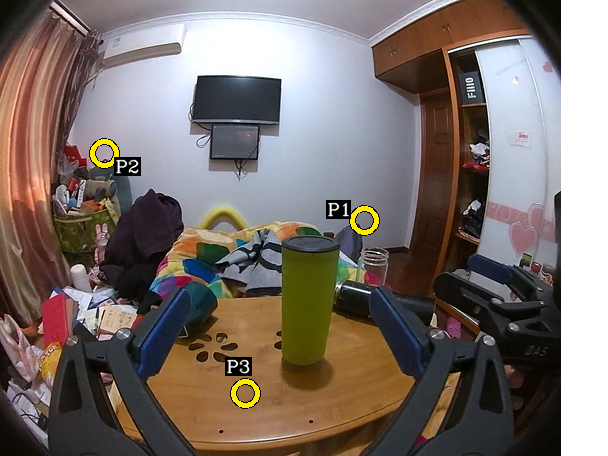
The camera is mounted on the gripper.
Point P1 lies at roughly 221 centimetres from the camera.
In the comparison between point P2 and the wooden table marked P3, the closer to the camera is the wooden table marked P3.
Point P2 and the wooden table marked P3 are 218 centimetres apart.
